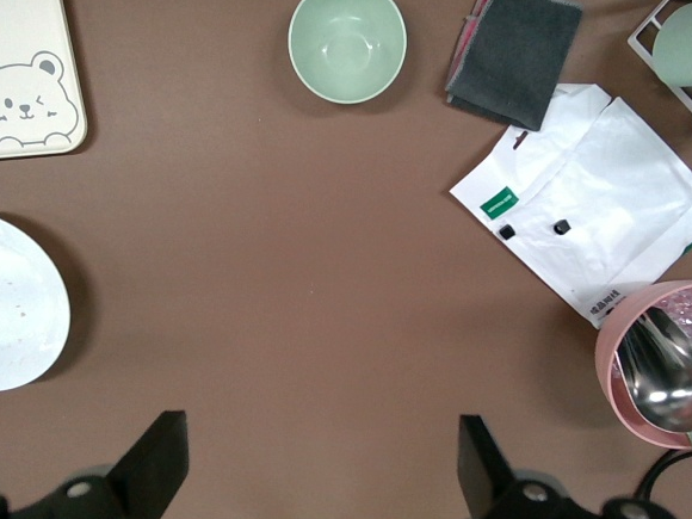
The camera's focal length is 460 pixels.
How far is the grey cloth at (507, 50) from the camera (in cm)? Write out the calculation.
True span ≈ 10.6 cm
Opposite edges: (472, 37), (559, 70)
Apparent span = √((559 - 472)² + (70 - 37)²) = 93 px
Distance from the camera = focal length · true span / apparent span = 460 · 10.6 / 93 = 52.4 cm
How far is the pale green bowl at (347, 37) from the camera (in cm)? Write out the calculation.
True span ≈ 12.1 cm
Opposite edges: (289, 40), (406, 40)
Apparent span = 406 - 289 = 117 px
Distance from the camera = focal length · true span / apparent span = 460 · 12.1 / 117 = 47.6 cm
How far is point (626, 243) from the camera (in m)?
0.565
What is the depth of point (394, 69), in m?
0.483
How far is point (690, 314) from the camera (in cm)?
55.9
